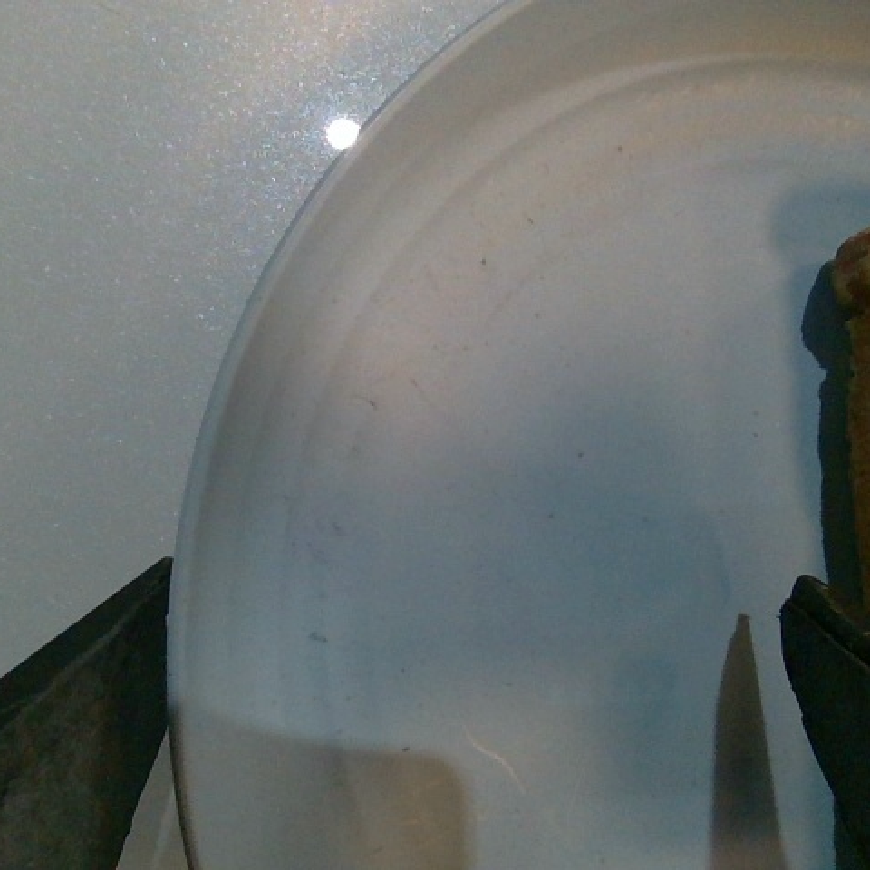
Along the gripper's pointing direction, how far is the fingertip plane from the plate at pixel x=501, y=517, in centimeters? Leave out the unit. 1
